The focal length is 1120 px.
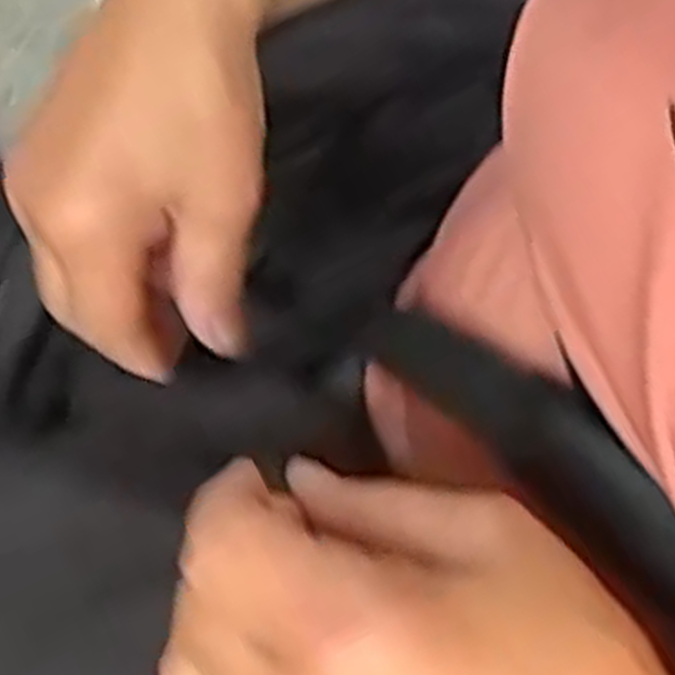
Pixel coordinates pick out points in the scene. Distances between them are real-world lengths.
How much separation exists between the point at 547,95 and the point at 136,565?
187mm

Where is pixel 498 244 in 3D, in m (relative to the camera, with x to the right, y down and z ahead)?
(0.050, -0.029, 0.345)

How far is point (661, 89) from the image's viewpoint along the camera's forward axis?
0.723 ft

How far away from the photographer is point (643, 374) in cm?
23.9

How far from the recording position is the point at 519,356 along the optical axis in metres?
0.327

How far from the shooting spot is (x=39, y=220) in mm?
303

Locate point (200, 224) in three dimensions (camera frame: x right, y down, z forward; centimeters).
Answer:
(-3.8, -3.1, 30.8)

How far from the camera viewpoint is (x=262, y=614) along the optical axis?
211 mm

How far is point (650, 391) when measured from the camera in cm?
23.8

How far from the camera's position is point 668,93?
0.219 metres

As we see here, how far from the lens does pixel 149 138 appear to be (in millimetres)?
295

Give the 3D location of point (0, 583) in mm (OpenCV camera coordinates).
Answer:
(-104, 76, 347)

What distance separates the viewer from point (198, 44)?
0.976 ft
